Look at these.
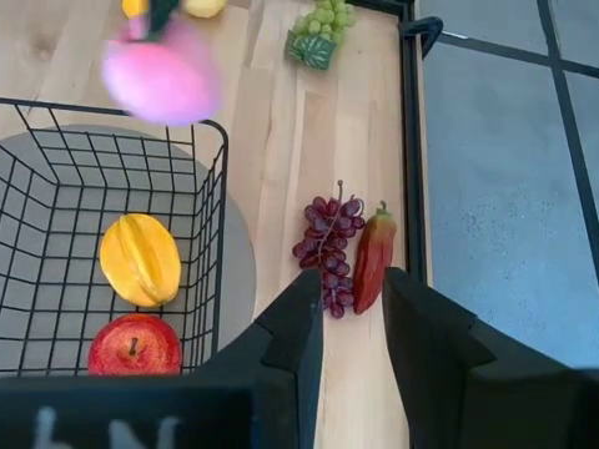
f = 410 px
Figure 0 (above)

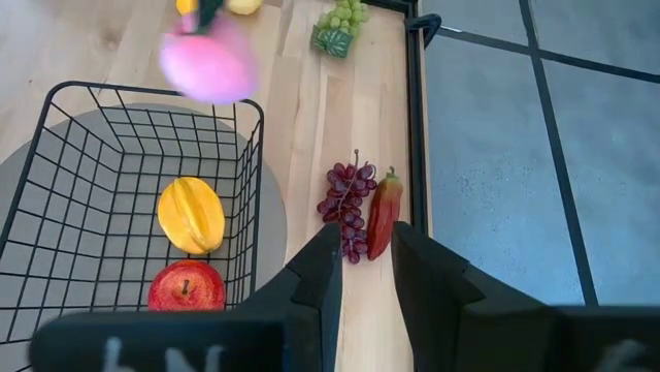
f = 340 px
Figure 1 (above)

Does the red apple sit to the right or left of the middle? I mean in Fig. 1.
Left.

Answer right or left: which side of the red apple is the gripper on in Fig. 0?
Right.

